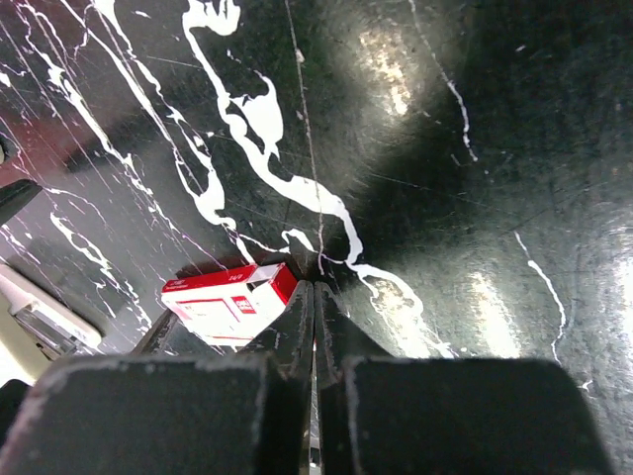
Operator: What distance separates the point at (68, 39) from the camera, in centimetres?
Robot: Roughly 12.6 centimetres.
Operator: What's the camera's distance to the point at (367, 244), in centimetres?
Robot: Roughly 12.5 centimetres.
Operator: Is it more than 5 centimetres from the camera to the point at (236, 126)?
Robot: Yes.
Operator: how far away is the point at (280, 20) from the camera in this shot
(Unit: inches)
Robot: Roughly 3.6 inches.
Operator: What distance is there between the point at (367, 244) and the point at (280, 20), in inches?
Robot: Roughly 2.7 inches.
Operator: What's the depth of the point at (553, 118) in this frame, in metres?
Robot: Roughly 0.079 metres.
